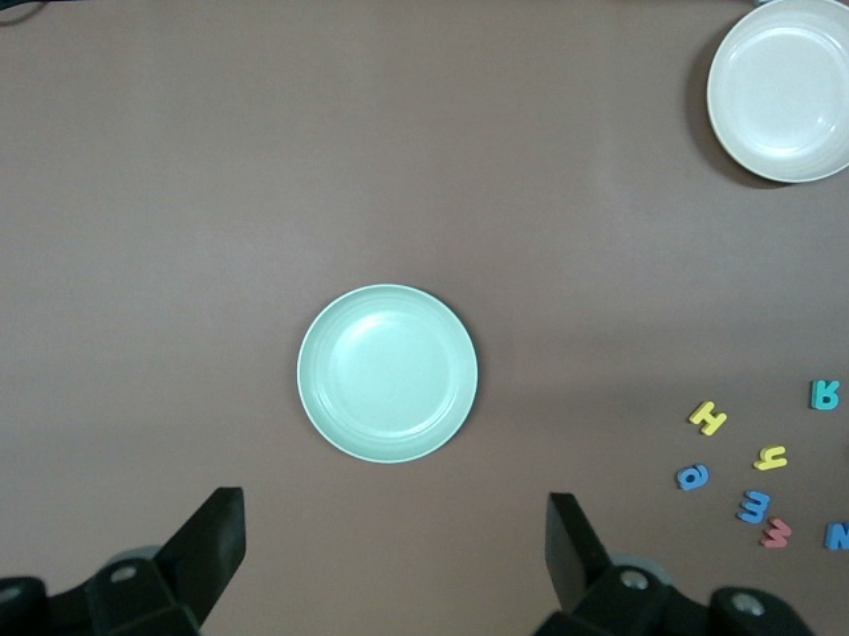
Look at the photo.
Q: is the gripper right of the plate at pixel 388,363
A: Yes.
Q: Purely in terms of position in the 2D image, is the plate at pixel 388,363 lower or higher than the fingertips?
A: Higher.
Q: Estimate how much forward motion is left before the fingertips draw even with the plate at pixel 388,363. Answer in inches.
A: 16.7 inches forward.
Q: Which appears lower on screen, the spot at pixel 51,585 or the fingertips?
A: The spot at pixel 51,585.
